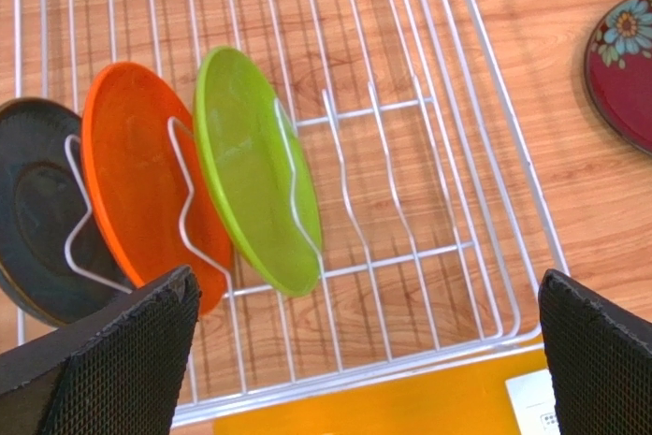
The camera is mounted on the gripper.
> To be horizontally centred in the wrist-camera photo, does the orange plate at (131, 163) need to move right or left?
Right
> For the orange plate at (131, 163) to end up at the lime green plate at (243, 127), does it shift right or left?
Right
